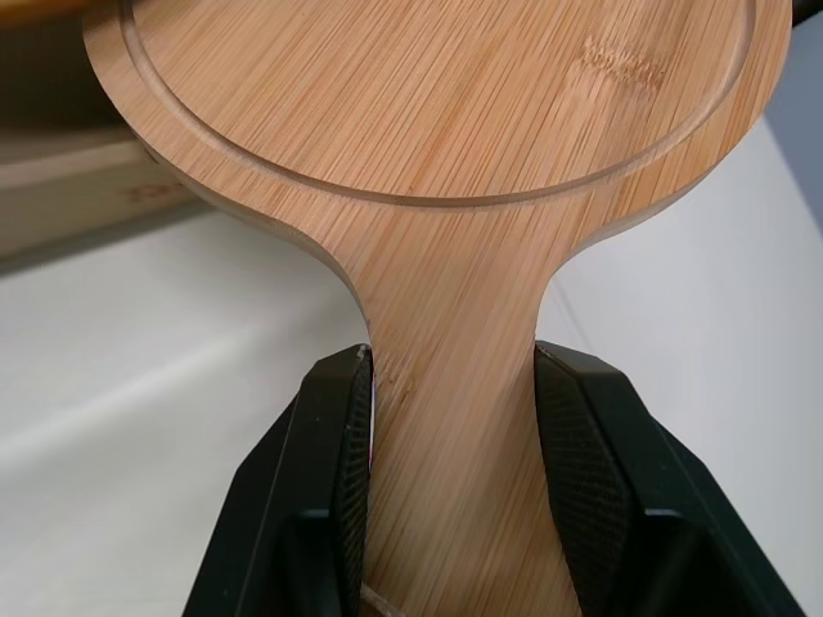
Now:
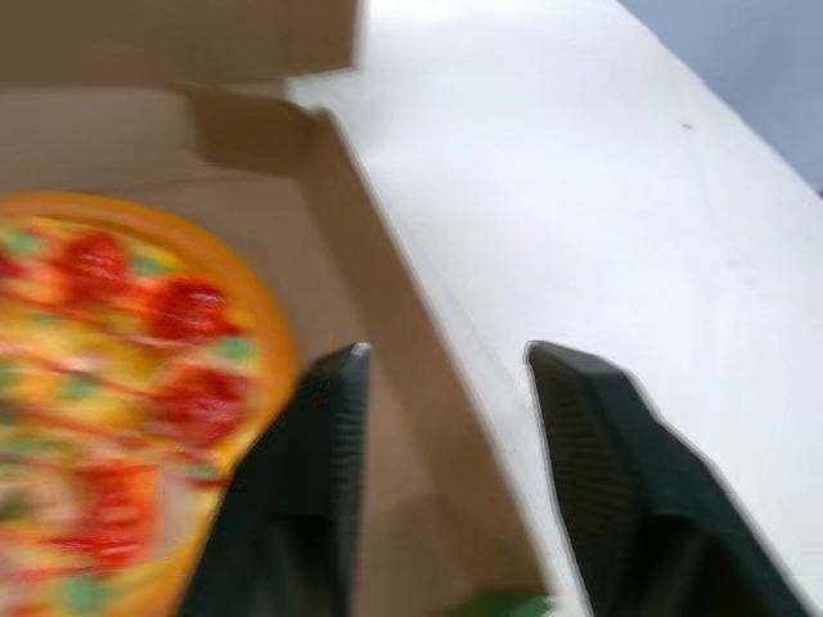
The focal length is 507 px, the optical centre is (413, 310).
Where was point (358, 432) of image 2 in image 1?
on the gripper
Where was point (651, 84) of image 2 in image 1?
out of view
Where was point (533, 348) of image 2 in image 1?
on the gripper
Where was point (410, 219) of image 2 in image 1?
out of view
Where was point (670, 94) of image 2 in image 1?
out of view
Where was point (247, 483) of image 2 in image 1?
on the gripper
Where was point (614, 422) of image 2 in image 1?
on the gripper
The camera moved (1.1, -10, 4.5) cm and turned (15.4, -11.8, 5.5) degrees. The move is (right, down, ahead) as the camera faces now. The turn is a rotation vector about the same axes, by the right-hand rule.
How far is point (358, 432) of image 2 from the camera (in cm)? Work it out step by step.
In image 1: it moves with the camera, so can't triangulate
Estimated depth ≈ 8.0 cm
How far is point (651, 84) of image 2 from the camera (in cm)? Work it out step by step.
In image 1: out of view, so can't triangulate
Estimated depth ≈ 44.1 cm
